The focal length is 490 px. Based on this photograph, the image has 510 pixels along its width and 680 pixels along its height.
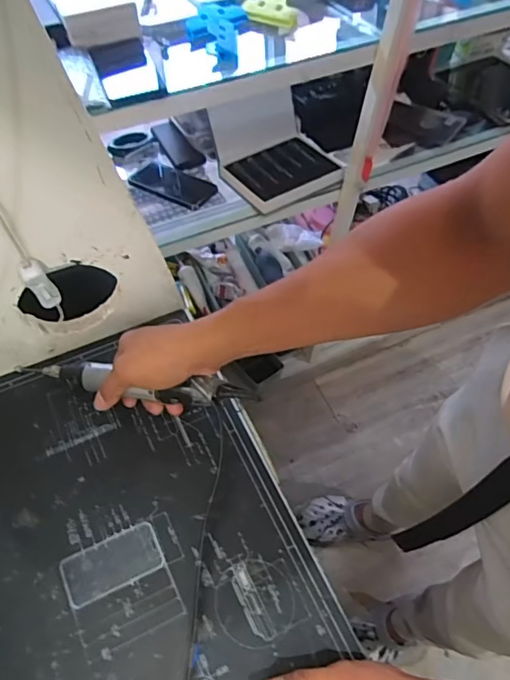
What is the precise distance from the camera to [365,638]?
102.4 centimetres

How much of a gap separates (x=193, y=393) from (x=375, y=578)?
932 millimetres

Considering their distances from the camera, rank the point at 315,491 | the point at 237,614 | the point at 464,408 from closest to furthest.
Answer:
the point at 237,614 → the point at 464,408 → the point at 315,491

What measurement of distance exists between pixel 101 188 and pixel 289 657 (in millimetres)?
426

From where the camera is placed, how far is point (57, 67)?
1.061ft

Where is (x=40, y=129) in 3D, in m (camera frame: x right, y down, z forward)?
(-0.148, -0.144, 0.348)

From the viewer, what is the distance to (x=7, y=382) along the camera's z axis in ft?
1.714

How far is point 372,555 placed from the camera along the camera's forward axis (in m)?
1.183

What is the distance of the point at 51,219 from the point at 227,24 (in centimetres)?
50.0

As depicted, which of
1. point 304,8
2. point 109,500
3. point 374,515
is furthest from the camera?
point 374,515

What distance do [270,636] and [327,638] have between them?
0.050 metres

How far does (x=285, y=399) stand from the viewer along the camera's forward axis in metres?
1.340

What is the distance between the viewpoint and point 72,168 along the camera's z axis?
1.260 feet

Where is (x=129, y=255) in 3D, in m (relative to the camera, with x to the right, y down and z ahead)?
(-0.122, -0.080, 0.480)

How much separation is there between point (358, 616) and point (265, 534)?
788mm

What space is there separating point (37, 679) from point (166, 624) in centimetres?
11.2

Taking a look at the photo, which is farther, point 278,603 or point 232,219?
point 232,219

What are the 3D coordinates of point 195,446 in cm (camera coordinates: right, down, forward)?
(-6.2, 11.2, 50.1)

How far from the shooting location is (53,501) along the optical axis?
1.516 feet

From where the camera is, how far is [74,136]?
36.4 centimetres

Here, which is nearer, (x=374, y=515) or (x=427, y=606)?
(x=427, y=606)

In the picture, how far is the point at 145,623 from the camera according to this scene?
0.410 metres

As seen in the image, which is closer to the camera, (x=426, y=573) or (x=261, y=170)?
(x=261, y=170)
